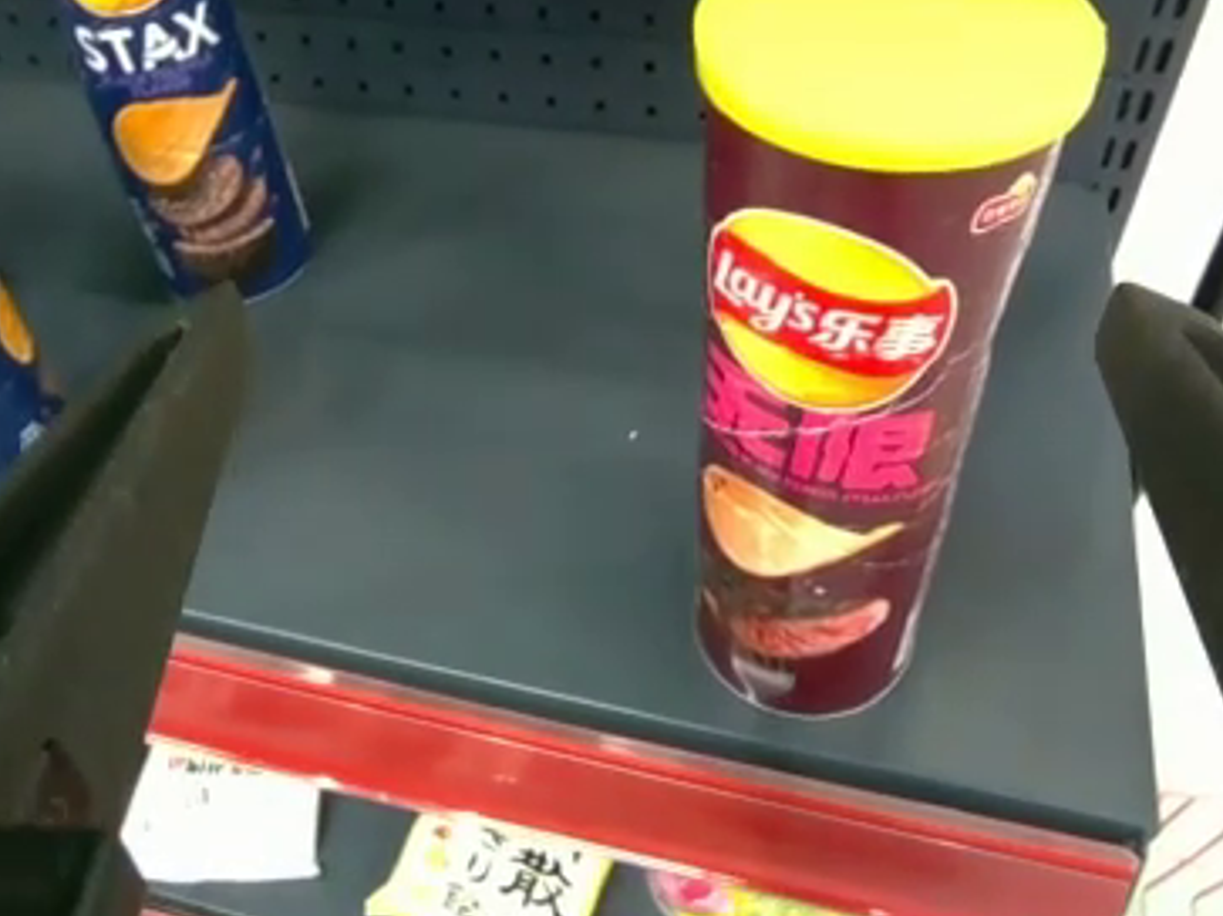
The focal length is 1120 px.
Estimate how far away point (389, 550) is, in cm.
37.3
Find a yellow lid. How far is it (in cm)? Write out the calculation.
Position in the image: (897, 42)
Edges: (695, 40), (1103, 40)
Size in the image = 1103 - 695 = 408 px
True size: about 6.5 cm
Depth = focal length * true size / size in the image = 1120 * 6.5 / 408 = 17.8 cm
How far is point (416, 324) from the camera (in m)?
0.451
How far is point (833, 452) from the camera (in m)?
0.222
